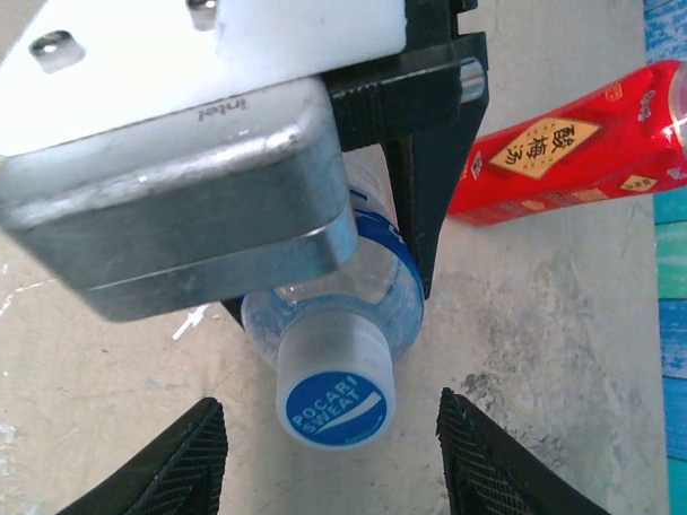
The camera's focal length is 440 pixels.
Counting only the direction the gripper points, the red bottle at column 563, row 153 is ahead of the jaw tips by 209 millimeters.
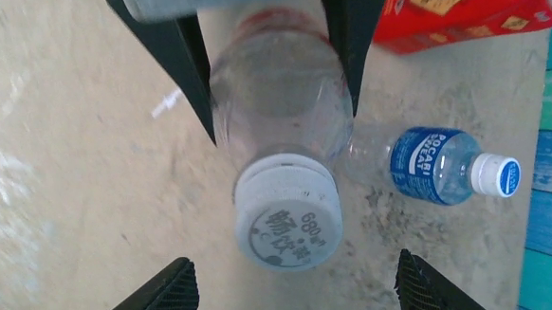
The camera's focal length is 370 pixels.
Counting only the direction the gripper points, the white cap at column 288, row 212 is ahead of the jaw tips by 8 millimeters.
